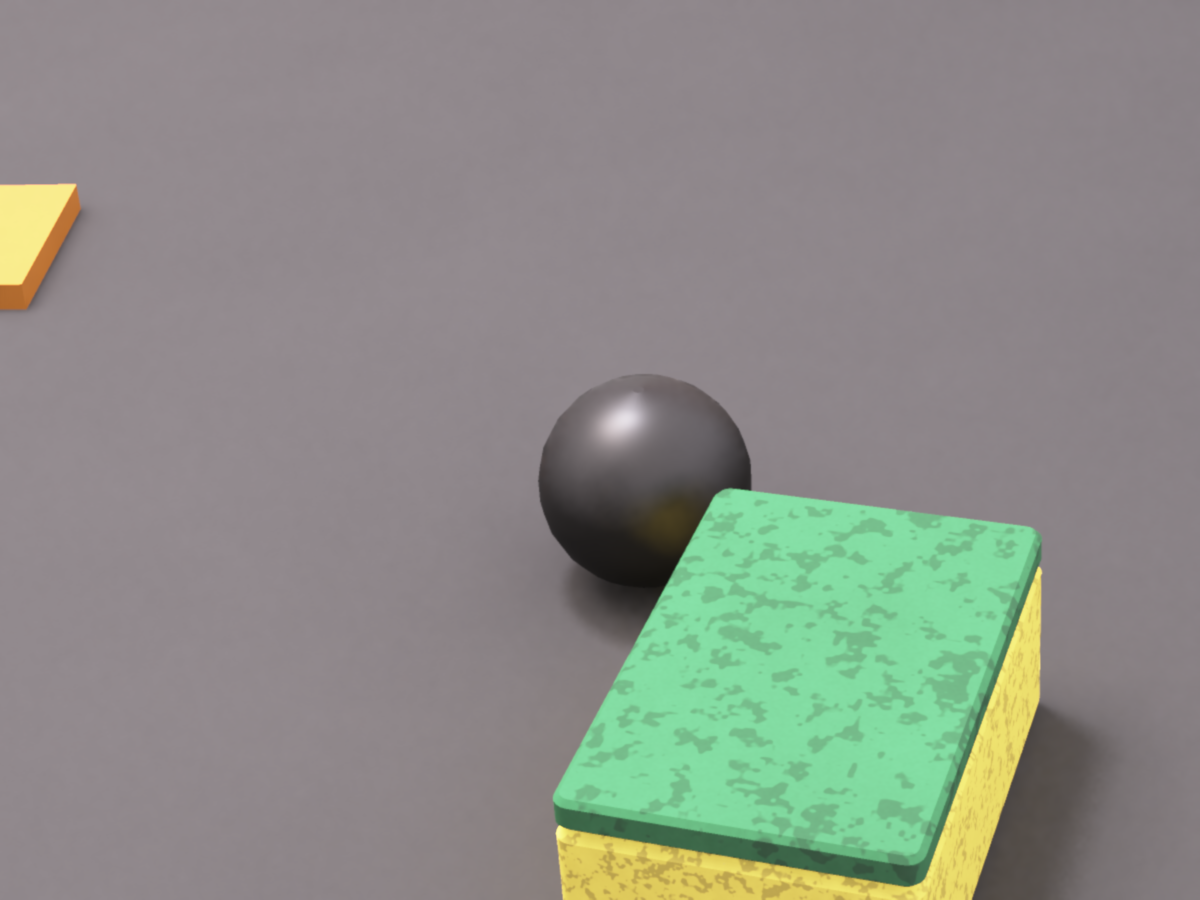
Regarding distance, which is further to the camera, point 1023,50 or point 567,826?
point 1023,50

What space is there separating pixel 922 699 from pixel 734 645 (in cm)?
3.3

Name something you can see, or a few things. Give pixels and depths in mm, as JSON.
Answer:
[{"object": "ball", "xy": [637, 475], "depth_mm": 513}]

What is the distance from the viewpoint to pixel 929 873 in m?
0.421

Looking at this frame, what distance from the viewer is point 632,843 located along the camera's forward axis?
431mm

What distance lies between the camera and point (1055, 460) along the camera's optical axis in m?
0.565

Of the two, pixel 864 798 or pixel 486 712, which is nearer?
pixel 864 798

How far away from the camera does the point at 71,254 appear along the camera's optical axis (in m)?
0.668

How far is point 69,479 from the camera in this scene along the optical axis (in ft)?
1.919

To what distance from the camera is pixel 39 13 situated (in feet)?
2.587

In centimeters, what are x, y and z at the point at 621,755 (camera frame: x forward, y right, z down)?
(43.8, 0.3, 4.7)

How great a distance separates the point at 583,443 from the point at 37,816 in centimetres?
11.7

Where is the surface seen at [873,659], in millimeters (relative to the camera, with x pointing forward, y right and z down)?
(454, 43, 33)

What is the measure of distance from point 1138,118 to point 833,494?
0.579 feet

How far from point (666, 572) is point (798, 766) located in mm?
95

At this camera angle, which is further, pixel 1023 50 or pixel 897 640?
pixel 1023 50

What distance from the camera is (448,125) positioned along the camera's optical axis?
711mm

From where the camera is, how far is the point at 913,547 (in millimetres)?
479
